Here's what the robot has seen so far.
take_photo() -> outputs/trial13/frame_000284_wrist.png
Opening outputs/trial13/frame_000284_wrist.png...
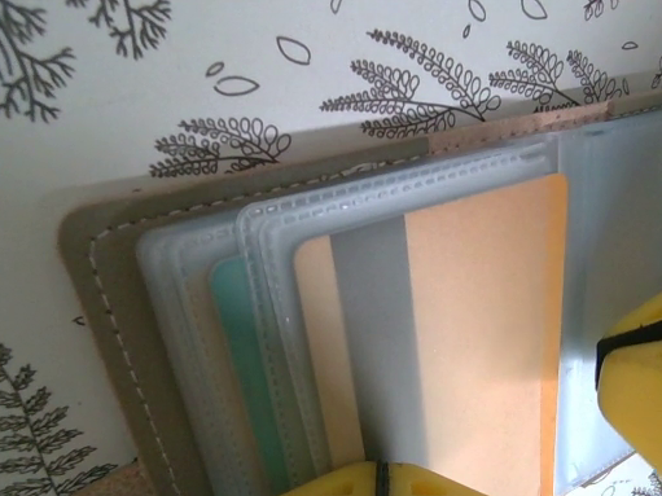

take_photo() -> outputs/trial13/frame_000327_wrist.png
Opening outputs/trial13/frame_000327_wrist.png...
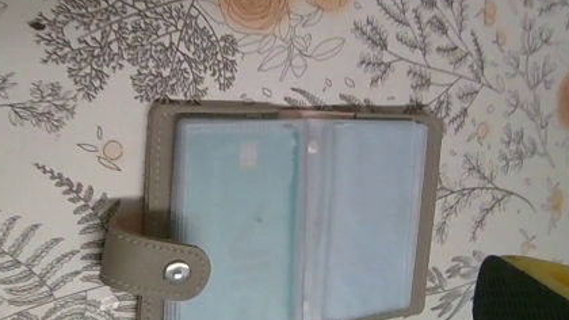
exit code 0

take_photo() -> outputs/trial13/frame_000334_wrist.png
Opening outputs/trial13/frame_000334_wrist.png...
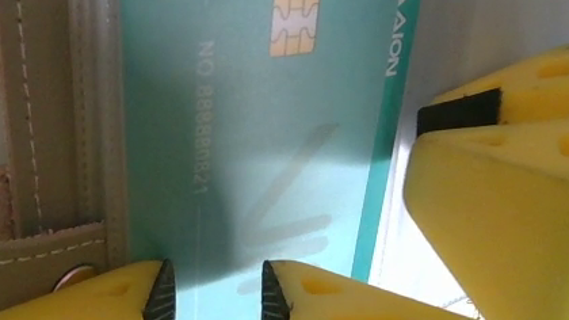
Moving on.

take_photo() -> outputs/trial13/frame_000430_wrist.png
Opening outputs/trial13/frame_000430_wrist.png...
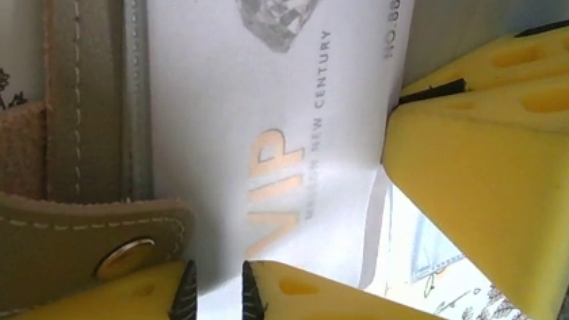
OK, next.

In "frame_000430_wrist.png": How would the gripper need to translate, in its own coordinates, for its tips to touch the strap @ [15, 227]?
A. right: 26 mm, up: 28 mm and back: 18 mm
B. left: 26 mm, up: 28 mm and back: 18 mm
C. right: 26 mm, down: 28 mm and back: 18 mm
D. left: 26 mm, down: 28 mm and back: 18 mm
B
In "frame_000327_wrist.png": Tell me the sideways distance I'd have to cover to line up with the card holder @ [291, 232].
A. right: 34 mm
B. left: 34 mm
A
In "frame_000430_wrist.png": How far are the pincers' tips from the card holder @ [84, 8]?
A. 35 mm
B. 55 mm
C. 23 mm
B
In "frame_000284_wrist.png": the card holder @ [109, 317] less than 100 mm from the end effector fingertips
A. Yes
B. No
A
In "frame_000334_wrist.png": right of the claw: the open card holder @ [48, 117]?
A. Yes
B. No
B
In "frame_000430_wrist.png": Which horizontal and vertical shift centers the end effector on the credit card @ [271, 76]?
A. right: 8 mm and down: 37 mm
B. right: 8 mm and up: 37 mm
B
